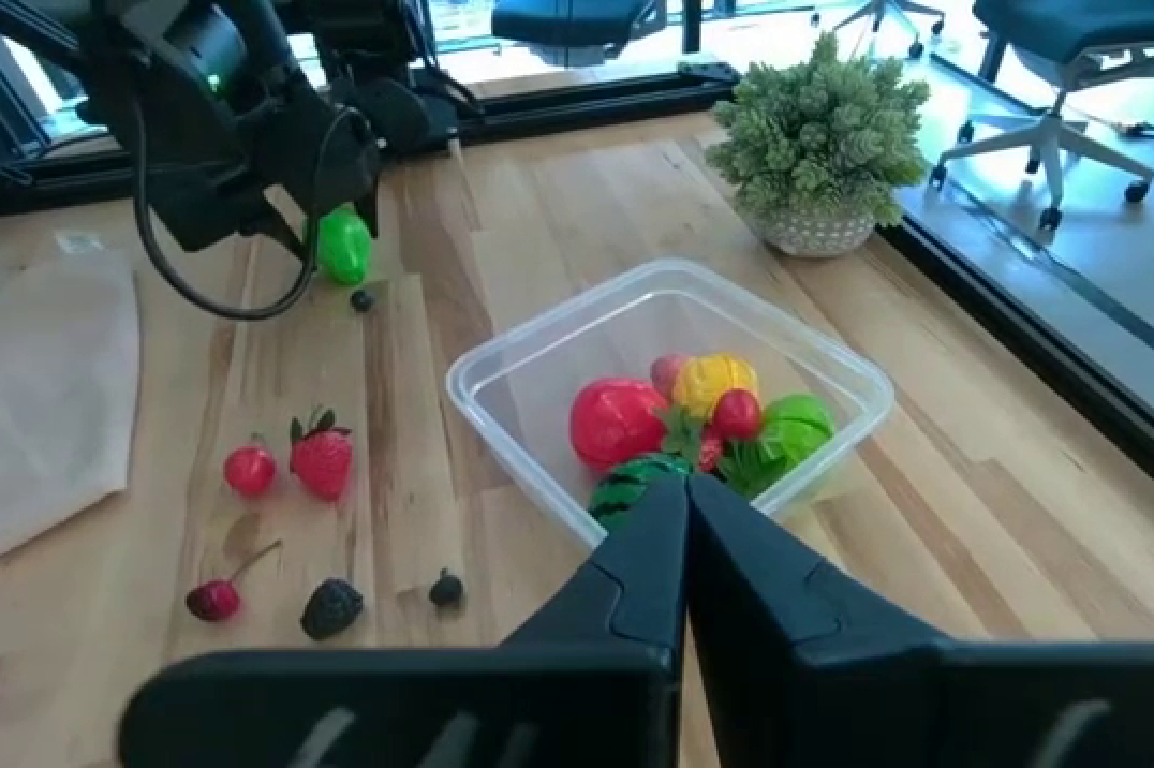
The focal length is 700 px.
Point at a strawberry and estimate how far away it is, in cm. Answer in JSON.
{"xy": [322, 449], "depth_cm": 37.3}
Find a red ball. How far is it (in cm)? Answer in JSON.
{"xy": [618, 404], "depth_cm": 36.4}
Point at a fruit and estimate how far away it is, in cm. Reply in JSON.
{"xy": [713, 374], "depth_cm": 36.6}
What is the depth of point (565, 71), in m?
0.836
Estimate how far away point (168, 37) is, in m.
0.327
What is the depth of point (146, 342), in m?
0.486
